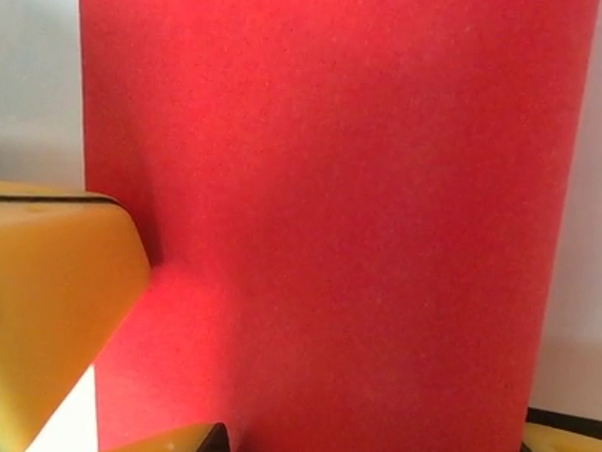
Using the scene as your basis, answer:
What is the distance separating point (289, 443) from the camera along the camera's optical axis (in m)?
0.091

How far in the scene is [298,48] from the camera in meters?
0.081

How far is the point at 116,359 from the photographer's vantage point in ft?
0.380

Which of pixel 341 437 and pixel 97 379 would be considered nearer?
pixel 341 437

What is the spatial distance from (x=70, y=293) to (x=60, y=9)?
53 millimetres

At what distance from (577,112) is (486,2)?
16mm

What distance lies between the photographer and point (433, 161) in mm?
72

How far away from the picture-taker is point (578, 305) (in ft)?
0.262

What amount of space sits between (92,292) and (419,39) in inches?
2.45

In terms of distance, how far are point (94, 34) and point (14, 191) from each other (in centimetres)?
3.0

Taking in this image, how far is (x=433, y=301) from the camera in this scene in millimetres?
75

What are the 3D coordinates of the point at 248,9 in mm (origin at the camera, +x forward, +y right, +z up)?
(85, -7, 31)

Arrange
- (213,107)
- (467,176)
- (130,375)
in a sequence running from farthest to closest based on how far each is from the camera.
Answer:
(130,375)
(213,107)
(467,176)

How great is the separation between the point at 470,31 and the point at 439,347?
1.56 inches

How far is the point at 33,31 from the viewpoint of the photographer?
11.3 centimetres

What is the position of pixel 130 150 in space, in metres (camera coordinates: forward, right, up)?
(0.104, -0.029, 0.013)

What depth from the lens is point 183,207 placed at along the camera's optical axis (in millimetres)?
100

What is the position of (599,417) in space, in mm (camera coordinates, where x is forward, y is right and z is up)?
(81, 43, -28)

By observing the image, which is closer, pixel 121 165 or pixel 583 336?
pixel 583 336

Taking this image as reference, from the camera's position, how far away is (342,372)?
0.275 feet

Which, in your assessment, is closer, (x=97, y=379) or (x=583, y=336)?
(x=583, y=336)

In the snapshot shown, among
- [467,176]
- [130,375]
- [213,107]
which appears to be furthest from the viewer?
[130,375]
